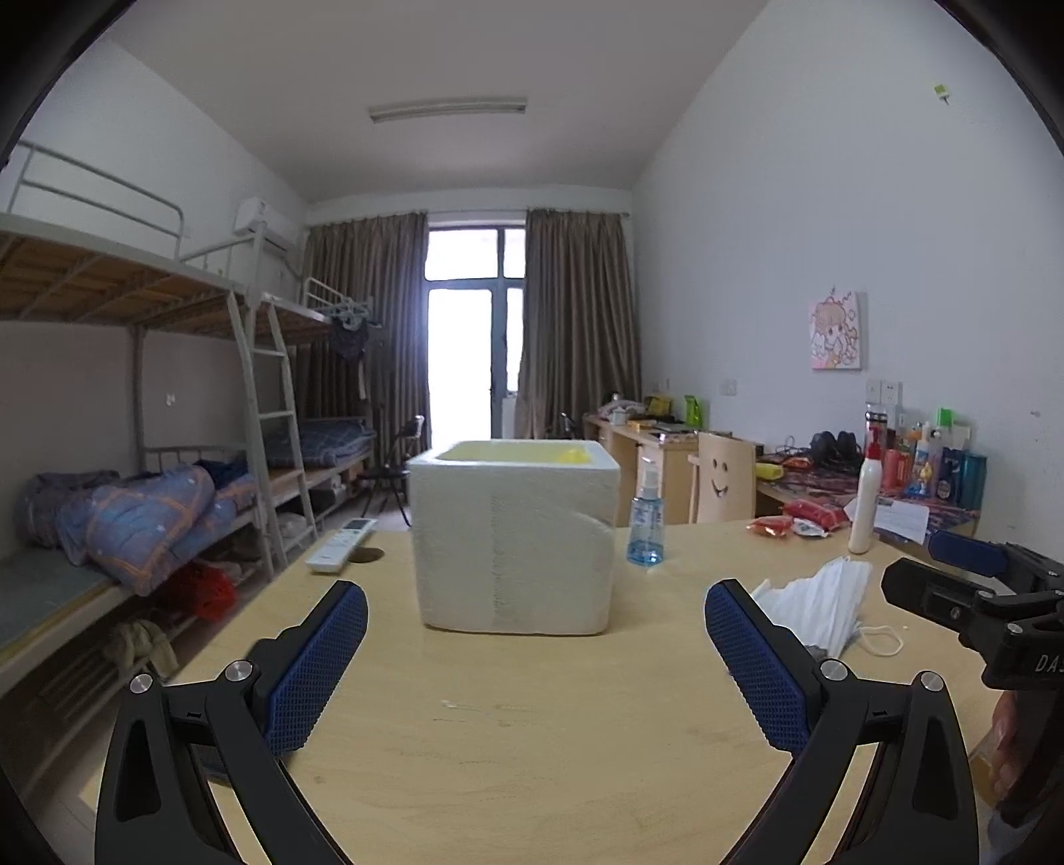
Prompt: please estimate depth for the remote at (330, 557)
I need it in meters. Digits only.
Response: 0.467

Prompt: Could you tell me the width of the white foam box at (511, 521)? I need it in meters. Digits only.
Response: 0.172

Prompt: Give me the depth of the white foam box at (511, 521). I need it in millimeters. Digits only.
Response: 333

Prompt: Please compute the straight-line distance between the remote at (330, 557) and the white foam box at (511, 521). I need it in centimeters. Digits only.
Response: 28.5

